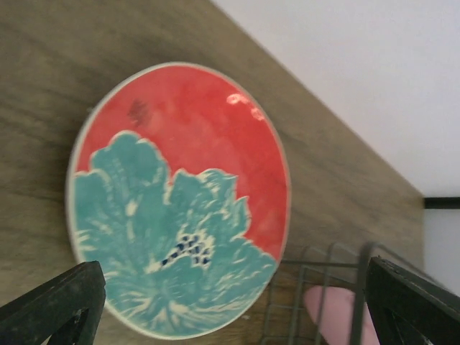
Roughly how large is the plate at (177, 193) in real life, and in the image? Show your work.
Physical size ~ 20.7 cm
Edges: (112, 90), (247, 309)
Size in pixels = sqrt((247 - 112)**2 + (309 - 90)**2) = 257 px
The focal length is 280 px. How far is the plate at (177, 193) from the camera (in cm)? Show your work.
Distance = focal length * physical size / size in pixels = 280 * 20.7 / 257 = 22.6 cm
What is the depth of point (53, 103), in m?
0.18
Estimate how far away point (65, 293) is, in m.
0.07
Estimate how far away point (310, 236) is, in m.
0.38
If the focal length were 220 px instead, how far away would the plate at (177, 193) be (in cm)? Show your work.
Distance = focal length * physical size / size in pixels = 220 * 20.7 / 257 = 17.7 cm
